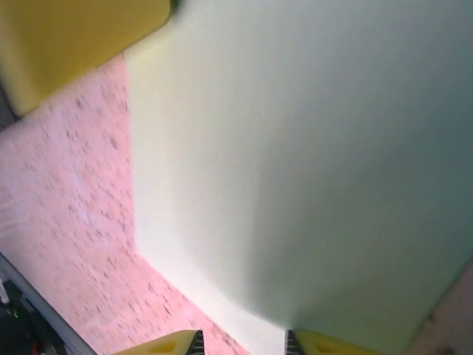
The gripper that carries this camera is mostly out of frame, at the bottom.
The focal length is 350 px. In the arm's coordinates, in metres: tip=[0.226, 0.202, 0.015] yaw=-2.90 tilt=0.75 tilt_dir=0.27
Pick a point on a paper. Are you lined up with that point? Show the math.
Paper: at (329, 160)
Going straight down, the gripper lands at: (268, 328)
Gap right in the picture ≈ 0.014 m
Gap up in the picture ≈ 0.052 m
Picture right, in the arm's axes = (cos(yaw), sin(yaw)) = (cos(-2.90), sin(-2.90)) = (-0.971, -0.239)
Picture up, in the arm's axes = (-sin(yaw), cos(yaw)) = (0.239, -0.971)
Move = gap right × picture right + gap up × picture up = 0.014 × (-0.971, -0.239) + 0.052 × (0.239, -0.971) = (-0.001, -0.054) m
Target = tip + move = (0.226, 0.202) + (-0.001, -0.054) = (0.225, 0.148) m
Distance to move = √((-0.001)² + (-0.054)²) = 0.054 m
Lined up (within 0.02 m)? 0.054 ≥ 0.02, so no
